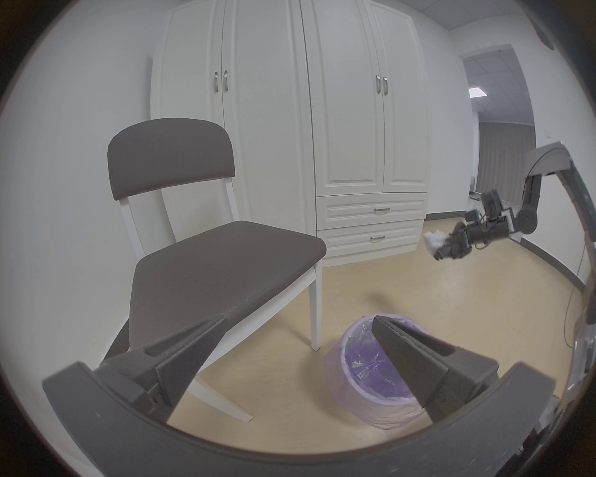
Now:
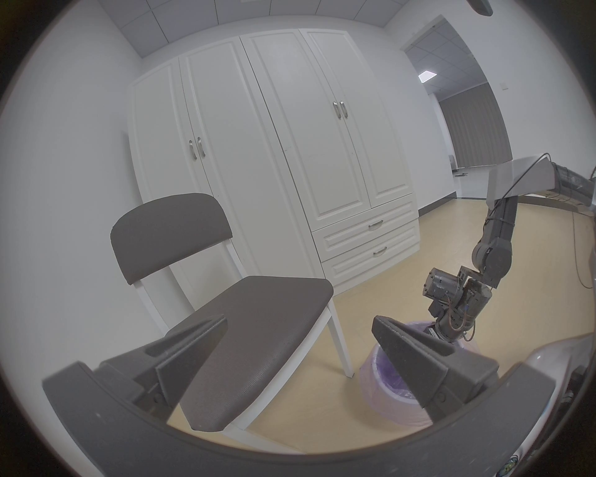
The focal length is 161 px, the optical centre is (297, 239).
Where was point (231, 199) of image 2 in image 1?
[243, 141]
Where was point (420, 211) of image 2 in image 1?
[427, 215]
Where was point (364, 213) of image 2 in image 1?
[374, 195]
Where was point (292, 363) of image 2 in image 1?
[262, 315]
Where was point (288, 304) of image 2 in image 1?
[275, 252]
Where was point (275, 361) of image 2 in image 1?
[245, 305]
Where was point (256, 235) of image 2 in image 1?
[259, 184]
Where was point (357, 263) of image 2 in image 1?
[352, 243]
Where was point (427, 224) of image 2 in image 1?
[430, 230]
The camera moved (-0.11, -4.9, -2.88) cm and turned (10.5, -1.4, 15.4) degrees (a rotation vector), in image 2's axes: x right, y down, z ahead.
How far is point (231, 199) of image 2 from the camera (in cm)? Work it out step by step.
In image 1: (243, 141)
Lens distortion: too large to triangulate
Depth ≈ 73.5 cm
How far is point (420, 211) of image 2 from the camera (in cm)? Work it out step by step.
In image 1: (427, 215)
Lens distortion: too large to triangulate
Depth ≈ 161.8 cm
